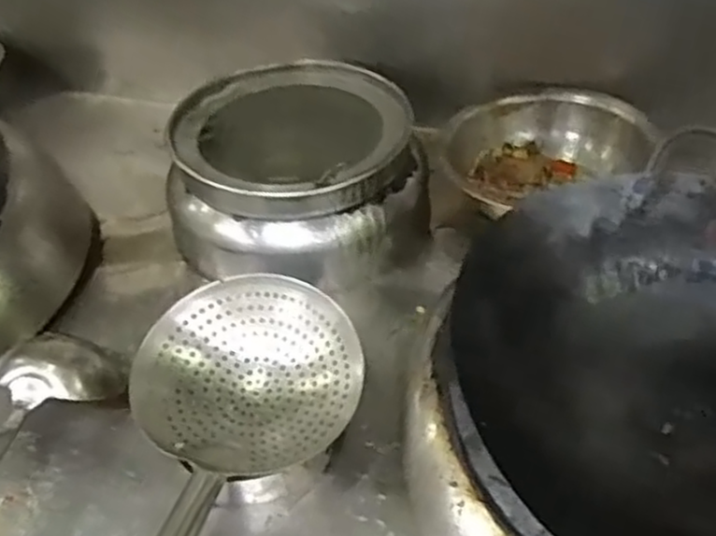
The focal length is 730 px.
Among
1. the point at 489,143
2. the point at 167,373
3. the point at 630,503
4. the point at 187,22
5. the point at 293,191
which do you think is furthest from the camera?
the point at 187,22

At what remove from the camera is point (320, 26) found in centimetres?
130.5

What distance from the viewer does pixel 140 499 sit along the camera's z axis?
2.504ft

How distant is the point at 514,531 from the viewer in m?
0.60

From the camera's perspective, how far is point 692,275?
762 millimetres

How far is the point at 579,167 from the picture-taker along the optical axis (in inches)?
43.01

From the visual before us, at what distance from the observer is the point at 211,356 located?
2.713 feet

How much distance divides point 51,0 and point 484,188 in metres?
0.81

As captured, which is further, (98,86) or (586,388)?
(98,86)

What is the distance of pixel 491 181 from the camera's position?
107.0cm

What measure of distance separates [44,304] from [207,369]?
0.26m

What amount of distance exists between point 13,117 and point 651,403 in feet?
3.88

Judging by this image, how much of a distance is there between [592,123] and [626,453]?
564 millimetres

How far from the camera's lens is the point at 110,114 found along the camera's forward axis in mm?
1388

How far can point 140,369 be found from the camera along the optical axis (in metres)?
0.80

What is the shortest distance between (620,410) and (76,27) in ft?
3.66

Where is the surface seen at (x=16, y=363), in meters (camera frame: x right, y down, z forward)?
(-0.375, 0.105, 0.805)

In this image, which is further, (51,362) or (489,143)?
(489,143)

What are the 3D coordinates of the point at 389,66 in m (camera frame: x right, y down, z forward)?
(0.057, -0.365, 1.330)

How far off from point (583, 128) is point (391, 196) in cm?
32.3

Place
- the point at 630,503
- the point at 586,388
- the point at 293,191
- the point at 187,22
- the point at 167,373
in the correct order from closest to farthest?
1. the point at 630,503
2. the point at 586,388
3. the point at 167,373
4. the point at 293,191
5. the point at 187,22

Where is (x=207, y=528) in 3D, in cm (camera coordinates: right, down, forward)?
(-15.0, 25.9, 72.8)
